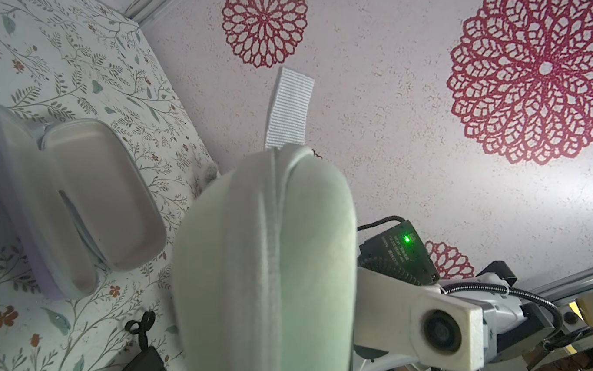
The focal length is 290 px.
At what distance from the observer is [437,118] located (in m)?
0.694

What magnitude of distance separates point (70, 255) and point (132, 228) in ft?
0.327

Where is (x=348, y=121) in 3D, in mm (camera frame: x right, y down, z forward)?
(121, -144, 719)

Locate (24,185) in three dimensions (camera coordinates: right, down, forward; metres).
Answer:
(-0.233, 0.000, 0.235)

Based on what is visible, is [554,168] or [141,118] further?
[554,168]

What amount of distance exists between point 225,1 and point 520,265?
91.8 cm

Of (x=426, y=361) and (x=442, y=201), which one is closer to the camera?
(x=426, y=361)

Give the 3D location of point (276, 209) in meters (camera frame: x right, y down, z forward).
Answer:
(-0.005, 0.005, 0.061)

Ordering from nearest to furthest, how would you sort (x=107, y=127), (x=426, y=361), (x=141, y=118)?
1. (x=426, y=361)
2. (x=107, y=127)
3. (x=141, y=118)

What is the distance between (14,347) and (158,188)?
0.282m

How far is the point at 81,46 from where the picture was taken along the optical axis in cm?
44.6

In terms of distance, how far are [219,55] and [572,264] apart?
964 mm

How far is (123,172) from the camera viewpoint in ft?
1.287

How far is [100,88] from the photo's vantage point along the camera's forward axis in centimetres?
44.6

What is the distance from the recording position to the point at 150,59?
64.7 cm

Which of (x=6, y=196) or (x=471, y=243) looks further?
(x=471, y=243)

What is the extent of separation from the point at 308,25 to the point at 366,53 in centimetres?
14.7

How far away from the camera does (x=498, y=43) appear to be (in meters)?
0.659

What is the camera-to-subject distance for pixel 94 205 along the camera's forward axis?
1.089 feet

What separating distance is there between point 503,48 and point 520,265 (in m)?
0.464

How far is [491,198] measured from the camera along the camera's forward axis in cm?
71.1

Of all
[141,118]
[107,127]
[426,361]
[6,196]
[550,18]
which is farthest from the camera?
[550,18]

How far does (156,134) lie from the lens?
533 millimetres
